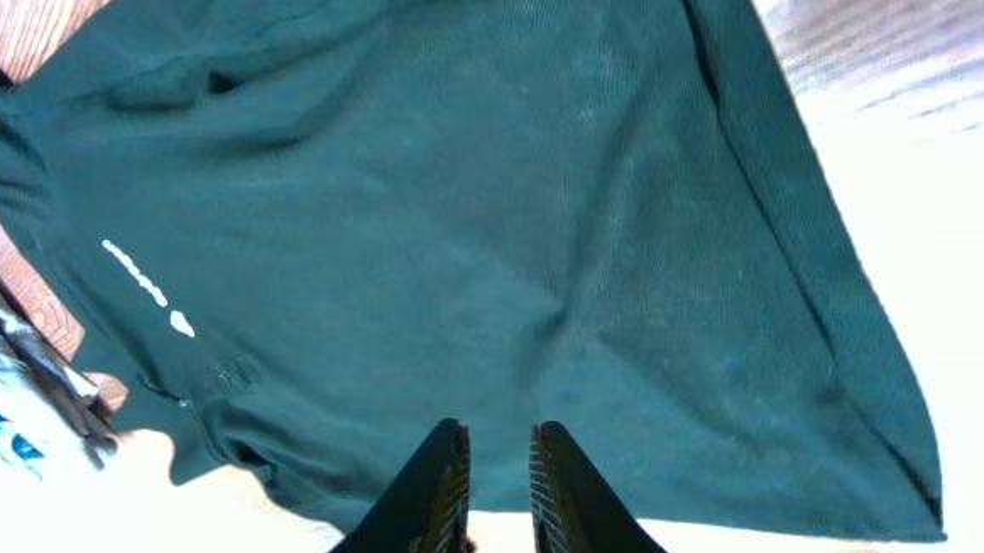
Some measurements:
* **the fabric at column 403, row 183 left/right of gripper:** left
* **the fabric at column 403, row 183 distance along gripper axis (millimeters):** 178
